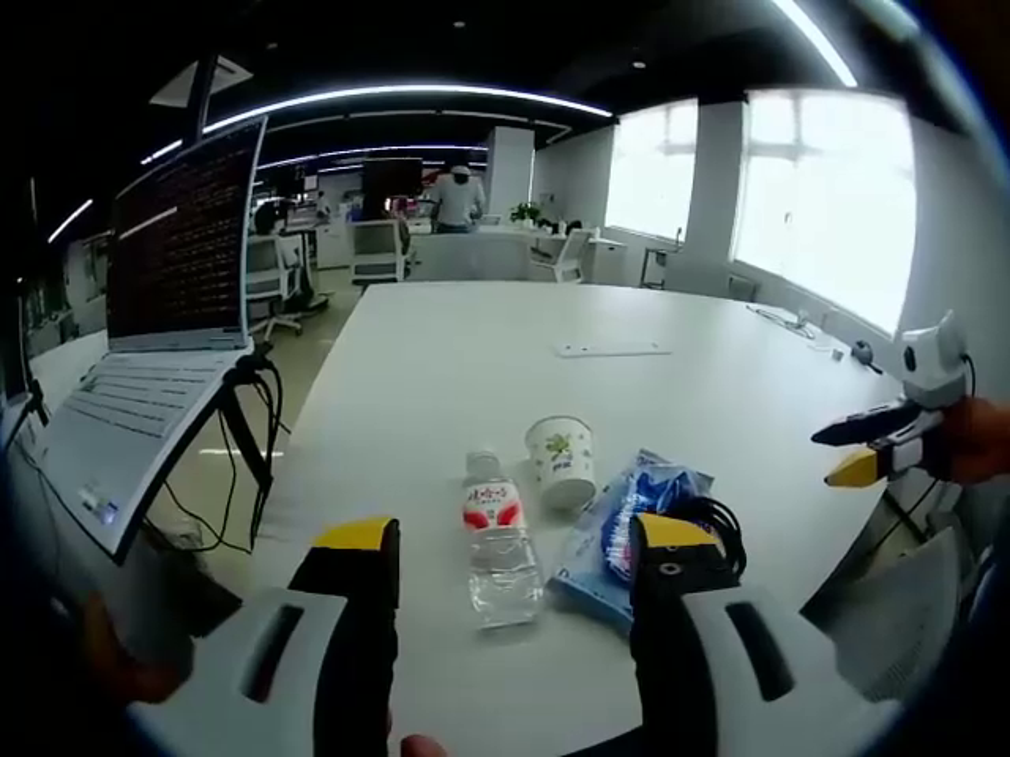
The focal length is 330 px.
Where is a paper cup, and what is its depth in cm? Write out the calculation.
Pixel: (561, 461)
Edge pixels: (534, 473), (592, 457)
Span in pixels = √((592 - 534)² + (473 - 457)²) = 60 px
Real span ≈ 5.8 cm
Depth = focal length × real span / span in pixels = 330 × 5.8 / 60 = 31.9 cm
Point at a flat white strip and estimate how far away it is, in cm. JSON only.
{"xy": [613, 349], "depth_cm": 68.7}
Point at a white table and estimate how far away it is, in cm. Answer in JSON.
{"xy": [474, 339], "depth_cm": 66.9}
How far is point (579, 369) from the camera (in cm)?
59.0
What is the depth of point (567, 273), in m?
2.701
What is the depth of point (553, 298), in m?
0.995
